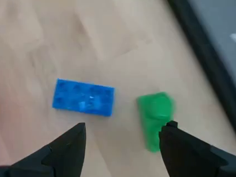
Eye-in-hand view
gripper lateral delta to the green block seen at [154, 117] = Right: 4.2 cm.
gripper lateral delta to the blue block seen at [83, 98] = Left: 3.2 cm.
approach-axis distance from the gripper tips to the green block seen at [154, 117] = 7.0 cm.
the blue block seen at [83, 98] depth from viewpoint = 18.9 cm.
